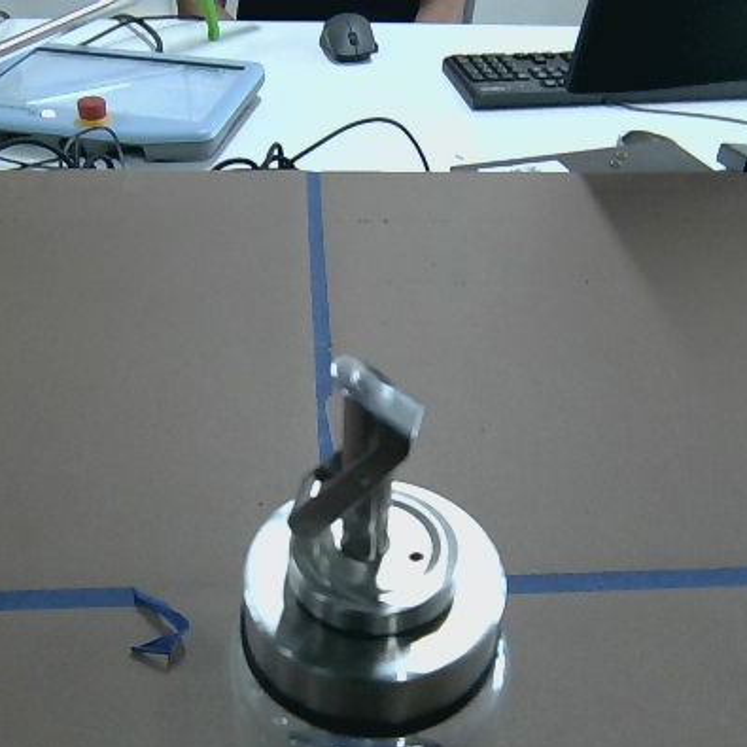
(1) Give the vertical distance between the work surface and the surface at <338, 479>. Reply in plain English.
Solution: It's 19.1 centimetres up.
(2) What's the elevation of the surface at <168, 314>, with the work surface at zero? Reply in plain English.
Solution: Its height is 0.0 centimetres.
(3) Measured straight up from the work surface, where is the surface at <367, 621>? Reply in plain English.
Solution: Its height is 16.9 centimetres.
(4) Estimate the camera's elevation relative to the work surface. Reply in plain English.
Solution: The camera is at 29.8 centimetres.
